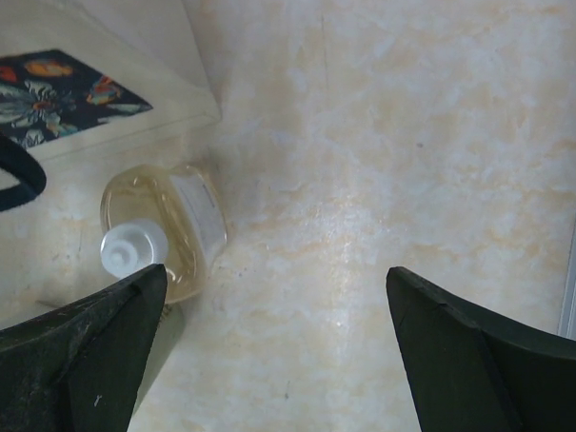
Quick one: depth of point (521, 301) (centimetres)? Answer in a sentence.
The distance from the camera to point (521, 301) is 39.0 cm.

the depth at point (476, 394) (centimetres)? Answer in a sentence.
Point (476, 394) has a depth from the camera of 8.2 cm.

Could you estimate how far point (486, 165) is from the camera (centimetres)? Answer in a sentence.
The estimated depth of point (486, 165) from the camera is 36.9 cm.

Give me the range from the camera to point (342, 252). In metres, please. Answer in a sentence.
The z-distance from the camera to point (342, 252) is 0.377 m.

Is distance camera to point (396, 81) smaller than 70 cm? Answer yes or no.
Yes

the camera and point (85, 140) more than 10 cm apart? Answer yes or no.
Yes

